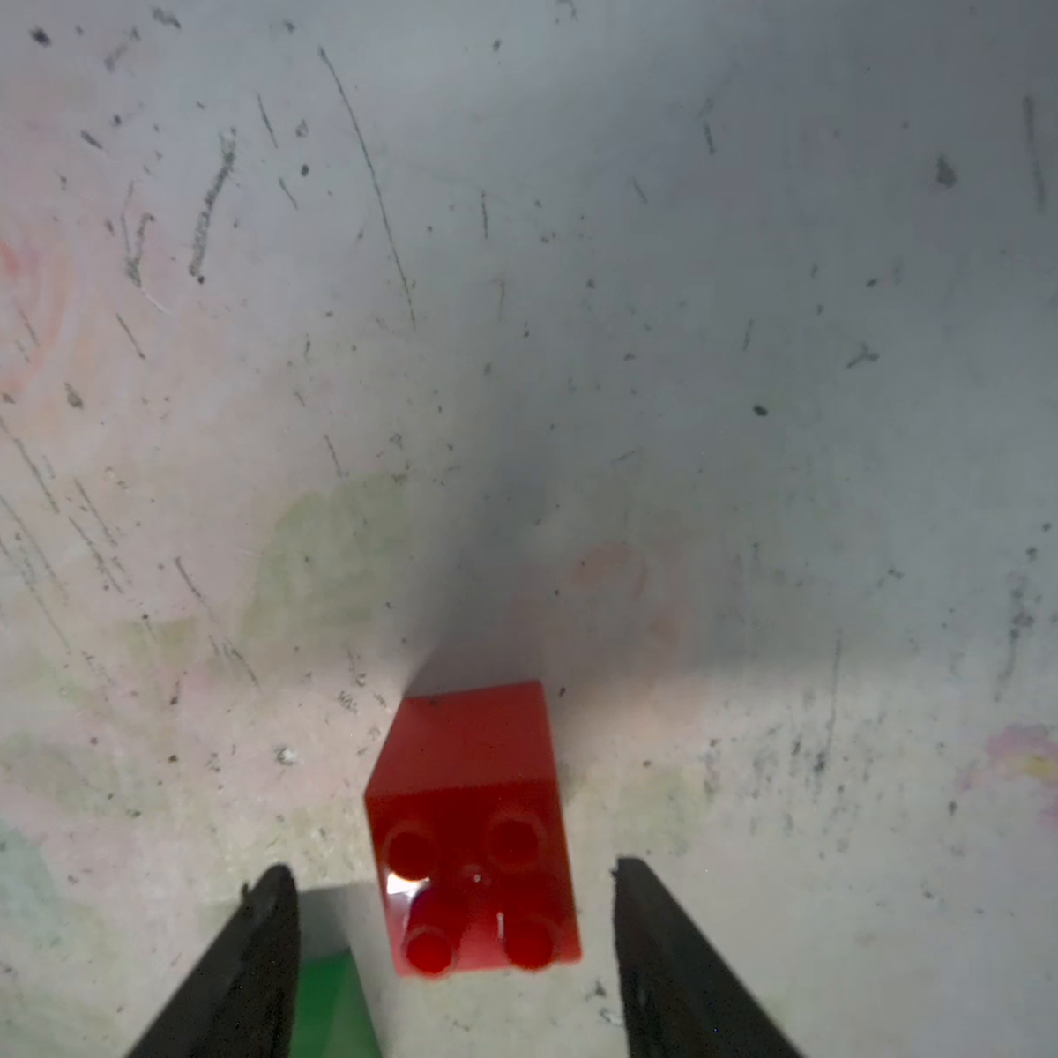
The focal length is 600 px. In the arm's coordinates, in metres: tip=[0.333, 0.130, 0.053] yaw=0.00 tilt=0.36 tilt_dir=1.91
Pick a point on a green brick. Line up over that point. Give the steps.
Green brick: pixel (330, 1011)
Spot straight below the gripper: (445, 888)
Gap right in the image ≈ -0.029 m
Gap up in the image ≈ -0.051 m
Image right, in the arm's axes = (cos(yaw), sin(yaw)) = (cos(0.00), sin(0.00)) = (1.000, 0.000)
Image up, in the arm's axes = (-sin(yaw), cos(yaw)) = (0.000, 1.000)
Move = gap right × image right + gap up × image up = -0.029 × (1.000, 0.000) + (-0.051) × (0.000, 1.000) = (-0.029, -0.051) m
Target = tip + move = (0.333, 0.130) + (-0.029, -0.051) = (0.304, 0.079) m
Length of the move = √((-0.029)² + (-0.051)²) = 0.059 m
Lined up before moving (within 0.02 m)? 0.059 ≥ 0.02, so no
